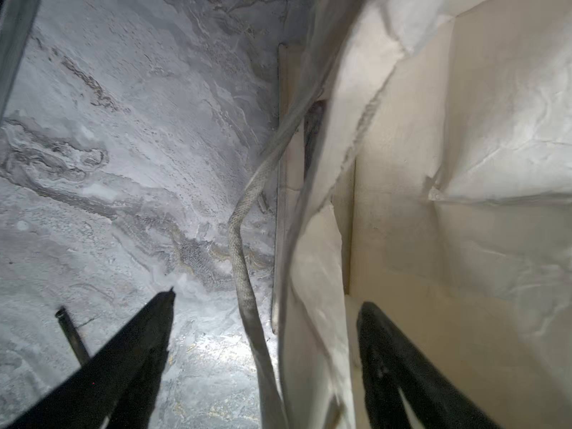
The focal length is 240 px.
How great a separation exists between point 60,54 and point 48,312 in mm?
267

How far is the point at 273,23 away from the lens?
281 mm

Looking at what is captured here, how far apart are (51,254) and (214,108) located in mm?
246

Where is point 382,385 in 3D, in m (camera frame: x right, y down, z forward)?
(0.031, 0.052, 0.083)

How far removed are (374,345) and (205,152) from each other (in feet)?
0.85

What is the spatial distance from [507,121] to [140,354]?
23.9cm

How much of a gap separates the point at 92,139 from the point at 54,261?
13.8cm

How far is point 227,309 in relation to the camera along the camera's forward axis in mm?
300

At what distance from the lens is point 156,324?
0.08 meters

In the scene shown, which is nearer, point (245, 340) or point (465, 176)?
point (465, 176)

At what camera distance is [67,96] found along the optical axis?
0.24m

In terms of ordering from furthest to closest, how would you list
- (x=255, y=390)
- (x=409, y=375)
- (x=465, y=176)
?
(x=255, y=390) → (x=465, y=176) → (x=409, y=375)

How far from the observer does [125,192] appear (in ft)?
0.88

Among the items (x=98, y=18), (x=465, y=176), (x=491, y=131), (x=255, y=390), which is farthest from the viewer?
(x=255, y=390)

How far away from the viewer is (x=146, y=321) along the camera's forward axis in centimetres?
7.5

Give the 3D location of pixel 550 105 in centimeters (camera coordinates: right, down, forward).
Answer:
(16.0, -6.2, 15.2)

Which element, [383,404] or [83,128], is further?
[83,128]

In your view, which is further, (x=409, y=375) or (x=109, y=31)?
(x=109, y=31)

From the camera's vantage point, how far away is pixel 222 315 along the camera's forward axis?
0.981 feet

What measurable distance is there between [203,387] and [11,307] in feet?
0.75

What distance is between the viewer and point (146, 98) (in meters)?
0.26

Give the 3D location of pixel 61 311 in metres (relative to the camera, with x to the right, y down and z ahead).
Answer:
(-0.254, 0.103, 0.261)

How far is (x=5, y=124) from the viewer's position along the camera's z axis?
0.24 metres
